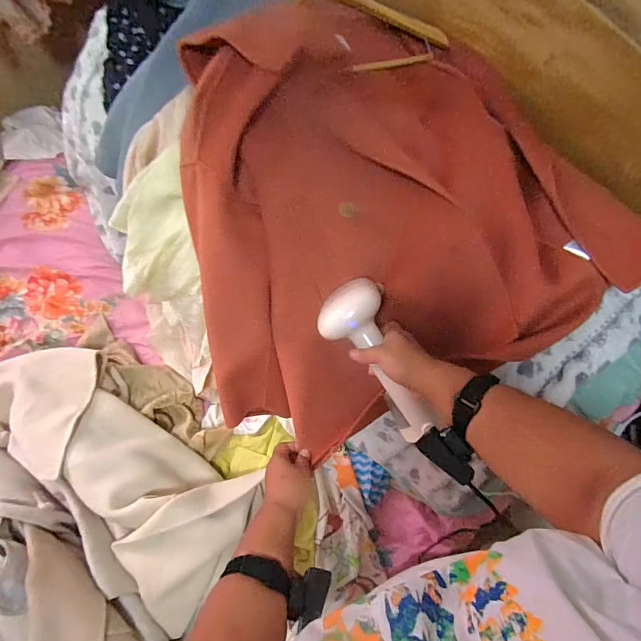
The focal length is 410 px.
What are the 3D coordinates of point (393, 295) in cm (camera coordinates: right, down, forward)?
(11.6, -3.7, 64.1)

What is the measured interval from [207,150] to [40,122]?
0.814 meters

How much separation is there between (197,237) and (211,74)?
217 mm

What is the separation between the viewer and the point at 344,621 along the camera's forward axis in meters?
0.335

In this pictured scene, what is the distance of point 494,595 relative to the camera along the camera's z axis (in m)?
0.276

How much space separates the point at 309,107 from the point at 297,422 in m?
0.458

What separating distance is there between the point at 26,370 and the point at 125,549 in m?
0.404

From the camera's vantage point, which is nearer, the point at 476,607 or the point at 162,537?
the point at 476,607

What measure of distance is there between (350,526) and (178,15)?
89.4 cm

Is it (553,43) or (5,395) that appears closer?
(553,43)

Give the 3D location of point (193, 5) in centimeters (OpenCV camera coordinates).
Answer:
(-18.5, -46.9, 67.6)

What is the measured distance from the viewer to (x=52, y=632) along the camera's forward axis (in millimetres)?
637

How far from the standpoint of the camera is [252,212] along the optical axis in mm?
609

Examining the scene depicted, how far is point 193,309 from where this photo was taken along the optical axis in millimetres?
756

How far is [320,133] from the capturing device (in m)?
0.614

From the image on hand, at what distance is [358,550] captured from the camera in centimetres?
75.0

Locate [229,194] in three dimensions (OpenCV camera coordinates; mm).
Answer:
(-122, -172, 601)

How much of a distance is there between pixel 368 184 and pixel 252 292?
236 mm

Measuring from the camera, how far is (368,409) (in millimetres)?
605

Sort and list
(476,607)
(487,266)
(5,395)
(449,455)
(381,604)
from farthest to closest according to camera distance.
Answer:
(5,395) → (487,266) → (449,455) → (381,604) → (476,607)

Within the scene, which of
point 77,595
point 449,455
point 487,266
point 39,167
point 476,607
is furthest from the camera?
point 39,167

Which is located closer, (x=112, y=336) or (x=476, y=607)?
(x=476, y=607)

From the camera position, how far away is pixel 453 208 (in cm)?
60.7
